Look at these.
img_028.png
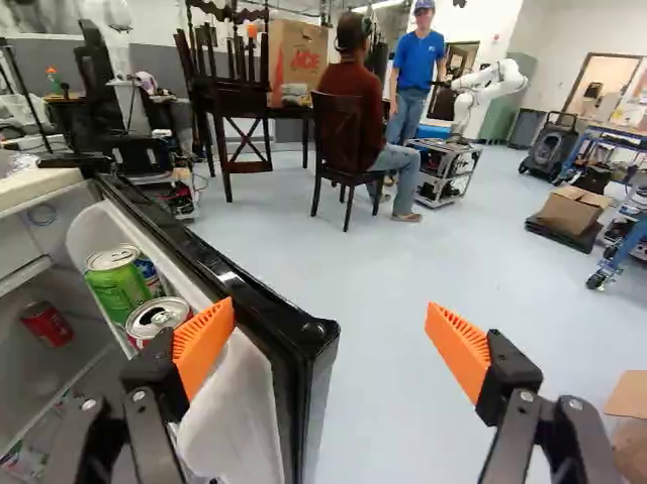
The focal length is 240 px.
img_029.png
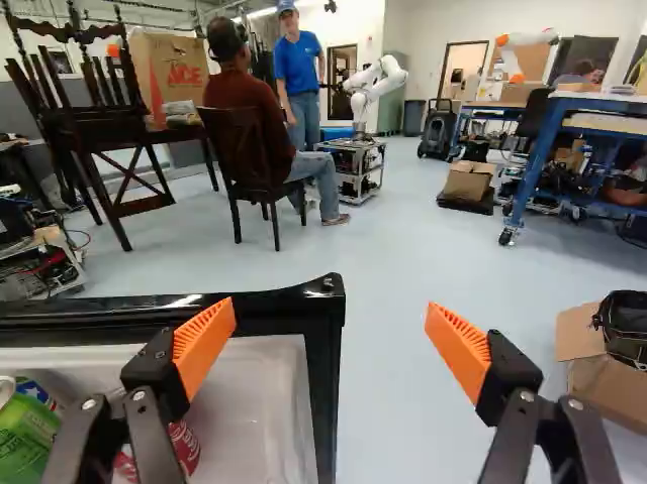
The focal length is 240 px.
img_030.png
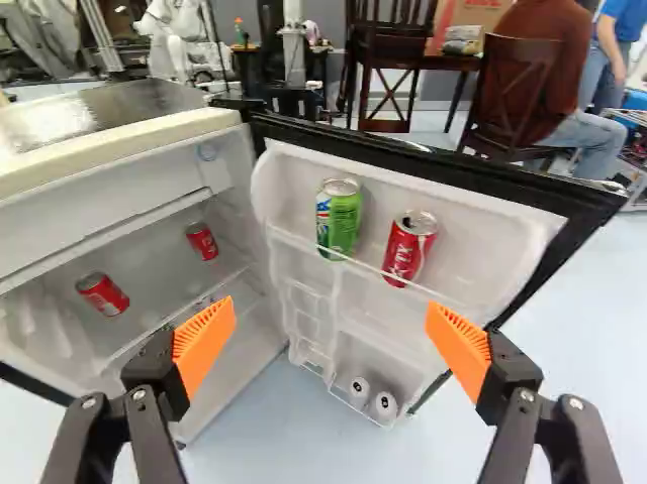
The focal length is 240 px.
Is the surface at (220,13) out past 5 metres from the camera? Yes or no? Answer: no
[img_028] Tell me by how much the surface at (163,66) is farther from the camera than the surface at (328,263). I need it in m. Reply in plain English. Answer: Along the depth axis, the surface at (163,66) lies beyond the surface at (328,263) by 0.93 metres.
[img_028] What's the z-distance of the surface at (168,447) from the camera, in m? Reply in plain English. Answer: The surface at (168,447) has a depth from the camera of 0.08 metres.
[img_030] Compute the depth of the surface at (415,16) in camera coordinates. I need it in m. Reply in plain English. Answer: Looking through the camera, the surface at (415,16) is about 1.68 metres away.
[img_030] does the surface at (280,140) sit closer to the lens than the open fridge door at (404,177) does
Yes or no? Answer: no
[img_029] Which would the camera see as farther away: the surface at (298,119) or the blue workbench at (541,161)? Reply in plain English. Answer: Given the surface at (298,119) and the blue workbench at (541,161), the farther one from the lens is the surface at (298,119).
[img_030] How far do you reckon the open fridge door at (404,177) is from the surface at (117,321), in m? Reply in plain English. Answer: Between the open fridge door at (404,177) and the surface at (117,321), the distance is 0.70 metres.
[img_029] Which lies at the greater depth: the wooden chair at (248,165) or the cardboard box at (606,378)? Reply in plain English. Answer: Of the wooden chair at (248,165) and the cardboard box at (606,378), the more remote from the camera is the wooden chair.
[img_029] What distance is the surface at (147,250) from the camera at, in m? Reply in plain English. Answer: The distance from the camera to the surface at (147,250) is 1.74 metres.
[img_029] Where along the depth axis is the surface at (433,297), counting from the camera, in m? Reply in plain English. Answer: The depth of the surface at (433,297) is 1.35 metres.
